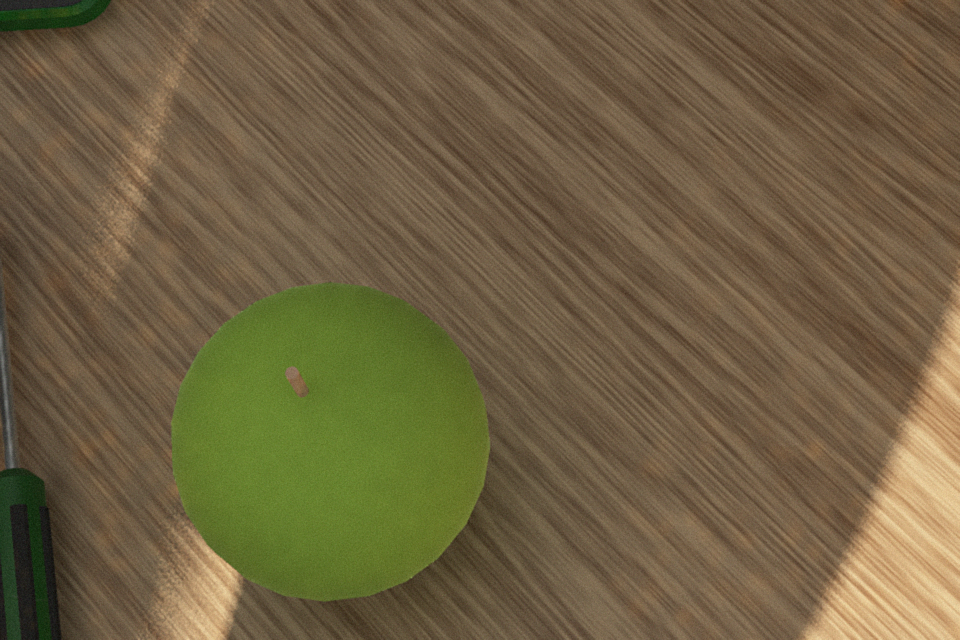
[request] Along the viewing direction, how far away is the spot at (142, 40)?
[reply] 43.1 cm
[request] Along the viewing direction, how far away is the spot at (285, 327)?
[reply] 33.1 cm
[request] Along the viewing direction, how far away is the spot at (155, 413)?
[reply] 39.1 cm
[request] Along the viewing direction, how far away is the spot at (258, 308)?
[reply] 34.1 cm
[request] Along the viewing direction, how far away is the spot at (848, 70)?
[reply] 40.7 cm
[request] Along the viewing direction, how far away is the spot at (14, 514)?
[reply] 36.9 cm
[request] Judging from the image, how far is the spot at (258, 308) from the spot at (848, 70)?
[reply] 16.1 cm
